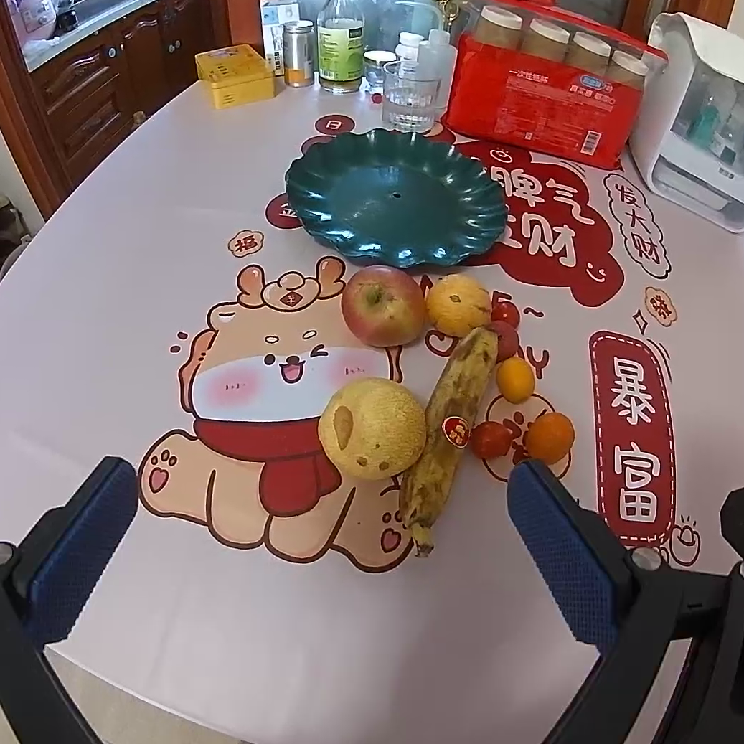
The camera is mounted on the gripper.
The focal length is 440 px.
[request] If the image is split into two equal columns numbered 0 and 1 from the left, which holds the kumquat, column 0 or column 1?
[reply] Column 1.
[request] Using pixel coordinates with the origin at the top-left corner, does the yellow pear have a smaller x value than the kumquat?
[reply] Yes.
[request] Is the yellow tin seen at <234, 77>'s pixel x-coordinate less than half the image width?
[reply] Yes.
